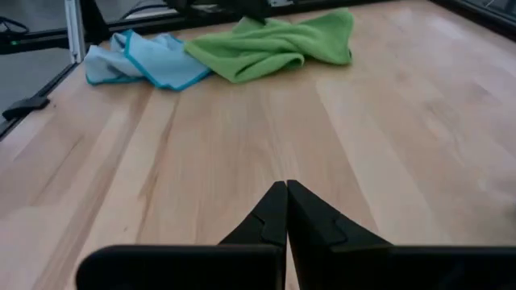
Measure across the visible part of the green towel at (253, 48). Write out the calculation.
Physical size ≈ 23.6 cm
Opposite edges: (196, 58), (351, 31)
Size in the image = √((351 - 196)² + (58 - 31)²) = 157 px
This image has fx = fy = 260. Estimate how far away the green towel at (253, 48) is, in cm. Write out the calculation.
Depth = focal length · physical size / size in the image = 260 · 23.6 / 157 = 39.1 cm
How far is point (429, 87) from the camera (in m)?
0.321
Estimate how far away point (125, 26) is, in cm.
59.6
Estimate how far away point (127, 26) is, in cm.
59.4
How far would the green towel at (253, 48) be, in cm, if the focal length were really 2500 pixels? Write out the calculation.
Depth = focal length · physical size / size in the image = 2500 · 23.6 / 157 = 375.8 cm
